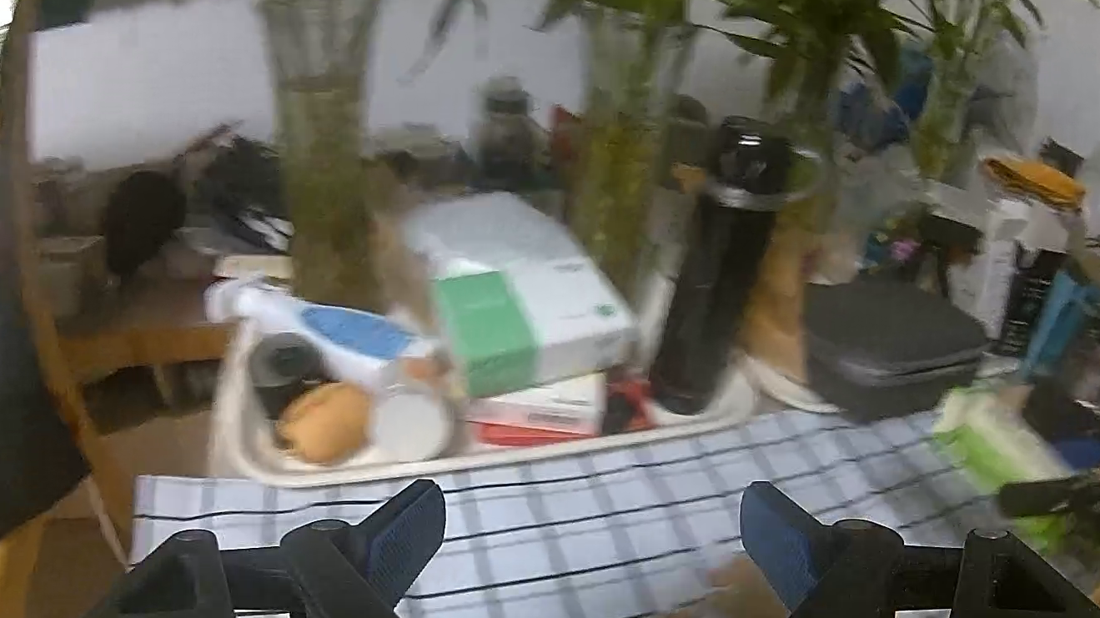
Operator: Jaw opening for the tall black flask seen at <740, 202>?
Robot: ~56 mm
